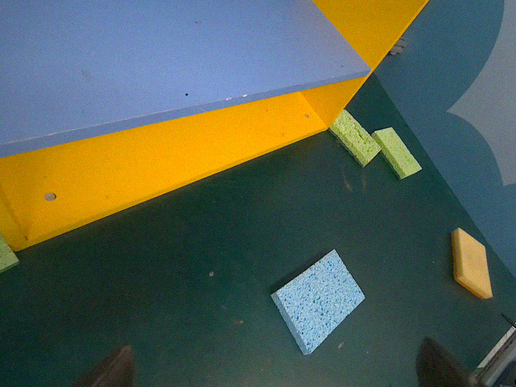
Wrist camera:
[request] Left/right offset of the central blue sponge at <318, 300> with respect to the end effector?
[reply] right: 5.9 centimeters
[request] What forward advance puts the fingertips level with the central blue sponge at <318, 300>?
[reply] 20.0 centimeters
